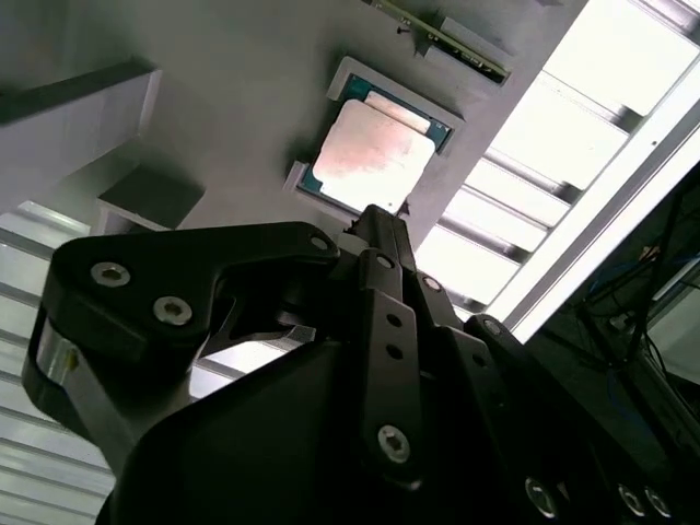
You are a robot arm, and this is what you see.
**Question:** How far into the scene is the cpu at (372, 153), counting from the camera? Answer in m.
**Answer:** Around 0.183 meters.

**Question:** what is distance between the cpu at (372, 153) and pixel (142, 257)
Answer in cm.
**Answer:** I get 12.0 centimeters.

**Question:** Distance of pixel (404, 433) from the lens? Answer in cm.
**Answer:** 6.8 centimeters.

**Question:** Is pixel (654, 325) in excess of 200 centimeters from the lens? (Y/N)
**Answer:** N

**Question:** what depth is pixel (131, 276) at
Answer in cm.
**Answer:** Depth: 7.8 centimeters.

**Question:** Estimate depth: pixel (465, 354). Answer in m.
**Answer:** About 0.096 meters.

